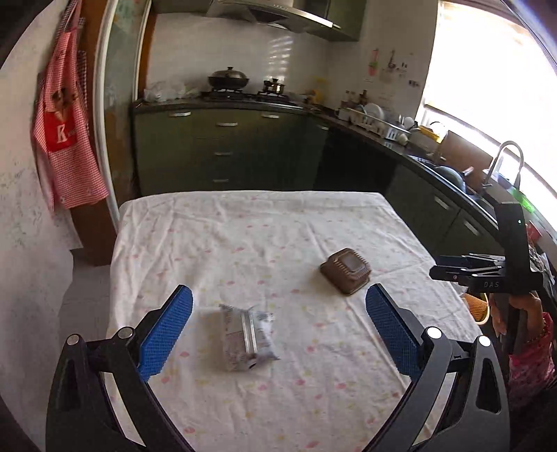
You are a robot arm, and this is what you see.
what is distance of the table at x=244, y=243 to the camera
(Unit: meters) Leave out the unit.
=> 0.34
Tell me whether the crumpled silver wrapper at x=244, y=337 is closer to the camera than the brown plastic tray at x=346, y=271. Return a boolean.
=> True
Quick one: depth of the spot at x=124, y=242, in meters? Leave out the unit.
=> 0.28
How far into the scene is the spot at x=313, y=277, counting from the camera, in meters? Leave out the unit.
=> 0.31
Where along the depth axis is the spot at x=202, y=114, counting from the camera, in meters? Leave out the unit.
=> 1.19
